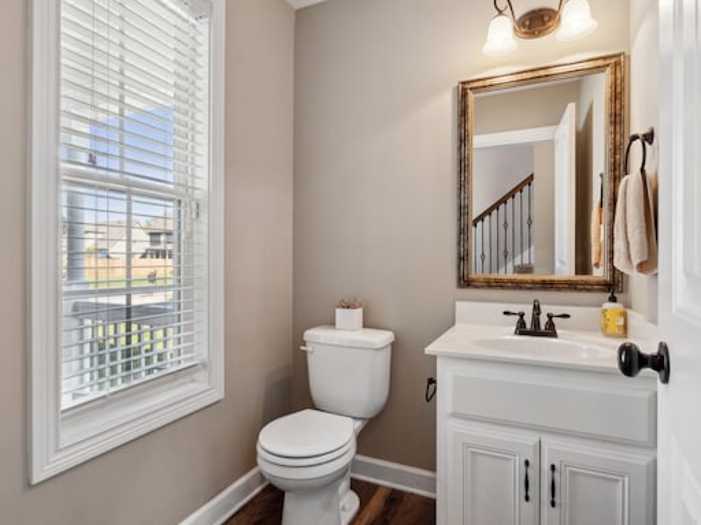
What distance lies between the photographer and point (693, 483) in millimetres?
579

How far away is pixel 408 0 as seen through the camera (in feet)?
6.85

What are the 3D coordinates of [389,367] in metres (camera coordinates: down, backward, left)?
(0.50, -2.06, -0.18)

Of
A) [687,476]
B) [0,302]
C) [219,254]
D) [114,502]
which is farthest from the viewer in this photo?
[219,254]

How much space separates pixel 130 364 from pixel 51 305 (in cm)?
42

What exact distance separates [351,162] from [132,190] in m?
1.10

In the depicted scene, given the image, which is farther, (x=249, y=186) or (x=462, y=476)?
(x=249, y=186)

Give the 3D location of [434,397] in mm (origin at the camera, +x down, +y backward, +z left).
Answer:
(643, -2048, -397)

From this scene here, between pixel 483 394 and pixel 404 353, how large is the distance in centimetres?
67

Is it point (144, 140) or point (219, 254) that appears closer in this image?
point (144, 140)

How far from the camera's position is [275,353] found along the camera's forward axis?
2199 millimetres

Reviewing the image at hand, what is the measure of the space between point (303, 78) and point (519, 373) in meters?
1.83

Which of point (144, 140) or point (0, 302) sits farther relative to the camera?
point (144, 140)

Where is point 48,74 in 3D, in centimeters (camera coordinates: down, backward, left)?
(-53, -115, 84)

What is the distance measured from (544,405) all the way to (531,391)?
0.05m

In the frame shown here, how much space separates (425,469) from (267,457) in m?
0.89

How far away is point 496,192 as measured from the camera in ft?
6.38

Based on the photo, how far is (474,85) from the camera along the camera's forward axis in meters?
1.95

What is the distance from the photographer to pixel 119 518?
136 centimetres

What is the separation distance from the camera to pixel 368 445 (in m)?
2.18

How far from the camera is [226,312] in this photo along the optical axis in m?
1.84

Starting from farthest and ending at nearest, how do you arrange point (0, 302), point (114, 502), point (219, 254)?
point (219, 254) → point (114, 502) → point (0, 302)

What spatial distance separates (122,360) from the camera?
1.41m
